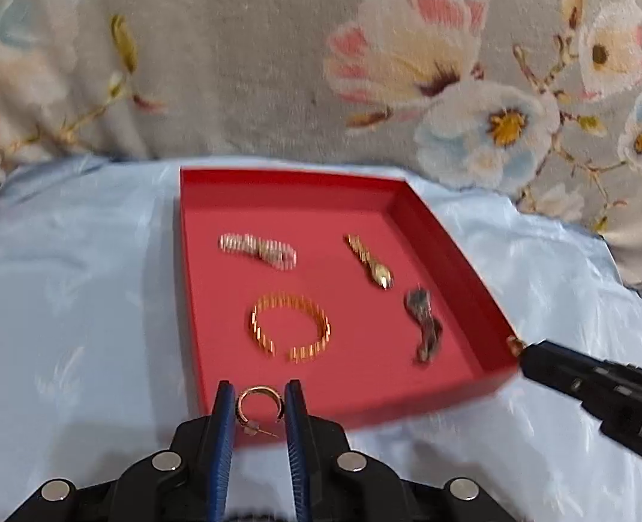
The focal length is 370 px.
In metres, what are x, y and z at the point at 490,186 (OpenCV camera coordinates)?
(0.266, -0.118, 0.525)

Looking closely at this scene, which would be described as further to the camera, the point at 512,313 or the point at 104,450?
the point at 512,313

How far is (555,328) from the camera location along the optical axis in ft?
1.202

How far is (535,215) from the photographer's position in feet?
1.880

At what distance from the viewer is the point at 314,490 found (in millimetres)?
65

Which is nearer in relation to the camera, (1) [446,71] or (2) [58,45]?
(2) [58,45]

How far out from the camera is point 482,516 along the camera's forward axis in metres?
0.052

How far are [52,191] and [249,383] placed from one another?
30.2 cm

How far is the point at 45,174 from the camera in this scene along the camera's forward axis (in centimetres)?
35.5

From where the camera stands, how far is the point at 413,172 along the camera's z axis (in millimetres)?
499

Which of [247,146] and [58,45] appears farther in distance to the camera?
[247,146]

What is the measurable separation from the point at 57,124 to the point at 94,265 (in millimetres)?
231

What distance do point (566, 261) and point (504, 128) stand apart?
21.3 centimetres

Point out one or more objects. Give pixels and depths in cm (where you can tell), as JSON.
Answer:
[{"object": "gold hoop earring", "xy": [257, 402]}, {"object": "gold bracelet", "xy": [291, 327]}, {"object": "red tray", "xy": [445, 244], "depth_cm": 34.8}, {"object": "dark silver watch", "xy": [423, 325], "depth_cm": 31.0}, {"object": "gold watch", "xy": [371, 261], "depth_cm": 34.7}, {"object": "grey floral blanket", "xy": [258, 25], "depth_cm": 32.5}]

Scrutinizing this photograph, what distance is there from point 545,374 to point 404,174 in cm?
37.6

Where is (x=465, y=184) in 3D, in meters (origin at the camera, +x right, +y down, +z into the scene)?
(0.220, -0.116, 0.520)

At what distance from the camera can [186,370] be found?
0.731 ft

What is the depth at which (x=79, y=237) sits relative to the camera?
0.914ft
